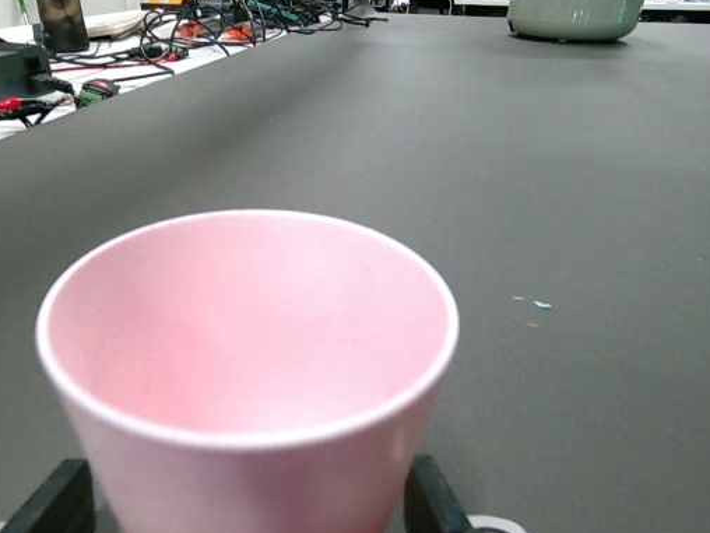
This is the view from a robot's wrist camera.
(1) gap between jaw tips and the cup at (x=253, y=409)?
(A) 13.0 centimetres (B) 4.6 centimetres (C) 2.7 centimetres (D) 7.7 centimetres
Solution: (C)
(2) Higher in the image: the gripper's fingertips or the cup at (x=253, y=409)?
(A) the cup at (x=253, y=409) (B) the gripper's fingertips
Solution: (A)
